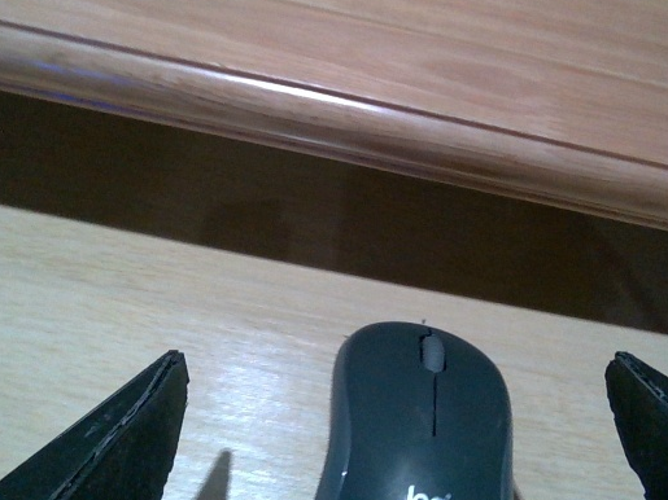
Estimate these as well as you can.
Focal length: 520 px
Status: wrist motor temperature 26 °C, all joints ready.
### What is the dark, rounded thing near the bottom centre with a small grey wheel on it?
It is a computer mouse, partly cut off by the bottom edge of the photo.

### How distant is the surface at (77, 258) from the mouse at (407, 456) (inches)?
5.5 inches

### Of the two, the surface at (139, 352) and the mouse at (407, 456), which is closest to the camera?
the mouse at (407, 456)

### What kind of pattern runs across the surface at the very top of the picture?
It has a reddish-brown wood grain with fine streaks running along it.

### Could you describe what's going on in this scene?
A dark computer mouse rests on a pale wooden surface, with dark gripper fingers showing at the lower left and right edges. Behind it is a shadowy brown band, and above that a reddish-brown wooden surface with a shiny rounded edge.

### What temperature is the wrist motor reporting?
26 °C

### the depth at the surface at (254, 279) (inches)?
7.7 inches

